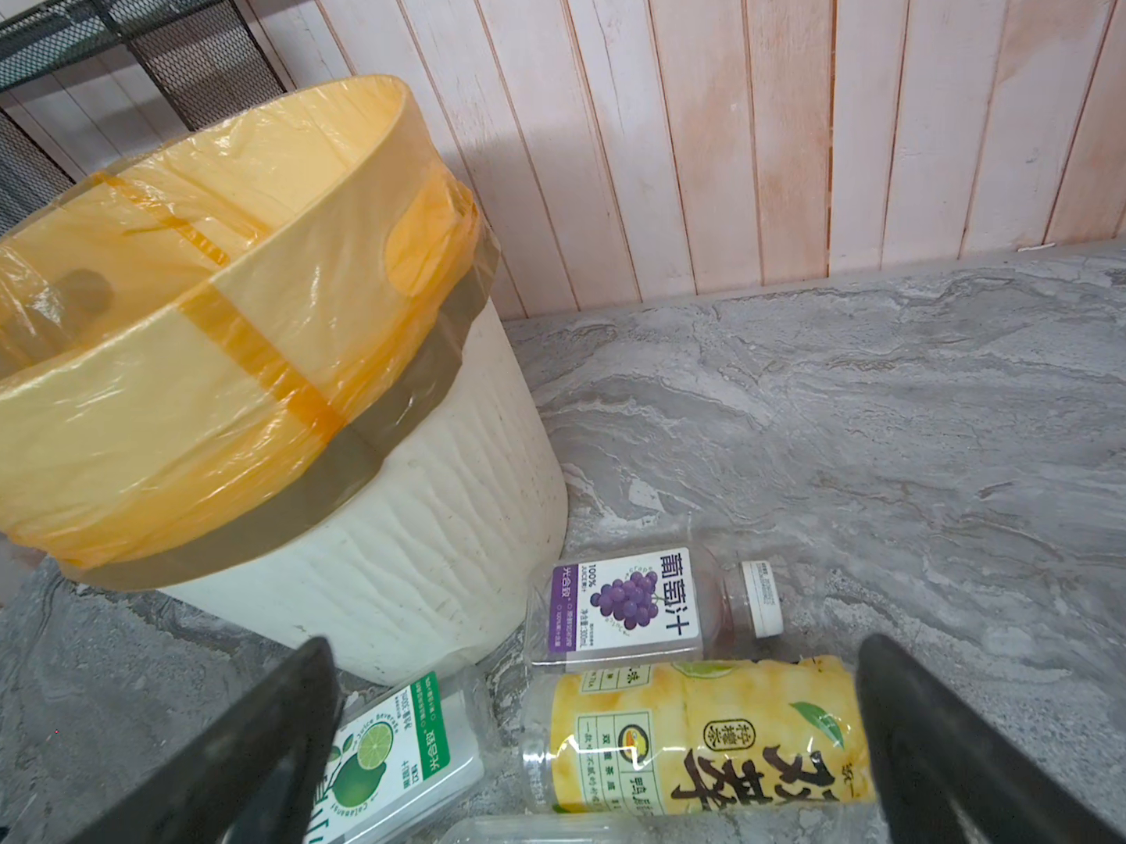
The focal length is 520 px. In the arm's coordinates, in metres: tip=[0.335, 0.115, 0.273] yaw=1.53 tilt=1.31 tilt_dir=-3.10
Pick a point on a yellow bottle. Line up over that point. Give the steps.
Yellow bottle: at (680, 738)
Spot straight below the gripper: below the picture
Error right in the picture: about -0.016 m
Error up in the picture: about 0.038 m
Picture right, in the arm's axes = (cos(yaw), sin(yaw)) = (cos(1.53), sin(1.53)) = (0.041, 0.999)
Picture up, in the arm's axes = (-sin(yaw), cos(yaw)) = (-0.999, 0.041)
Move = error right * picture right + error up * picture up = -0.016 * (0.041, 0.999) + 0.038 * (-0.999, 0.041) = (-0.039, -0.014) m
New position = tip + move = (0.335, 0.115) + (-0.039, -0.014) = (0.296, 0.101) m
Distance to move = sqrt((-0.039)^2 + (-0.014)^2) = 0.041 m
Already lined up (within 0.02 m)? 0.041 >= 0.02, so no
